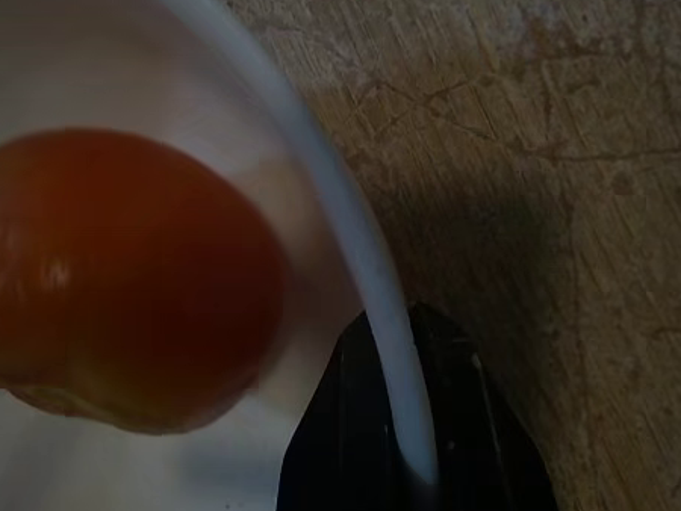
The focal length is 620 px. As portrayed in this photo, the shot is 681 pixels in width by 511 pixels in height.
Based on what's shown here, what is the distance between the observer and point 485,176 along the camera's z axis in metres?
0.16

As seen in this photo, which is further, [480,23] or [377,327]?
[480,23]

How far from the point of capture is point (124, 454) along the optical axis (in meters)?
0.14

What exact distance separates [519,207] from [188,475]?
104 millimetres

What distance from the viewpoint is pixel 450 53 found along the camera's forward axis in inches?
6.63

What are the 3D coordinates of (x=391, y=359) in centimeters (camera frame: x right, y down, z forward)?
(0.6, 1.2, 7.1)

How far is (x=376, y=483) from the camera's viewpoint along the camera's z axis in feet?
0.22

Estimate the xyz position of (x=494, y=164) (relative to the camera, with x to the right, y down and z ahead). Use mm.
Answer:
(41, -24, 163)

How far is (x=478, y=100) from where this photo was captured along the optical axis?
6.49 inches

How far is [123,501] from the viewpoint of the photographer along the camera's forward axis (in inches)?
5.63

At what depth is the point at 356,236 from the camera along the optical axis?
0.07 m

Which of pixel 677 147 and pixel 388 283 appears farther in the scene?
pixel 677 147

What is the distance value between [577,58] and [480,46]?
1.00 inches

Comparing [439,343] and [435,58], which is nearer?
[439,343]

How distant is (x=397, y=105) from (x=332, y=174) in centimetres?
11.5

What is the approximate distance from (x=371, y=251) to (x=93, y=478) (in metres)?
0.11

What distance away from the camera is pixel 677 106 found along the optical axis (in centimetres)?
14.4

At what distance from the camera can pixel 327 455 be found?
0.07 meters

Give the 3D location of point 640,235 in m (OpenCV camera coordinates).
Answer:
(0.073, -0.005, 0.146)

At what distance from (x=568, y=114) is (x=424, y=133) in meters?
0.04

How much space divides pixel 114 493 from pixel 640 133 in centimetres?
15.1
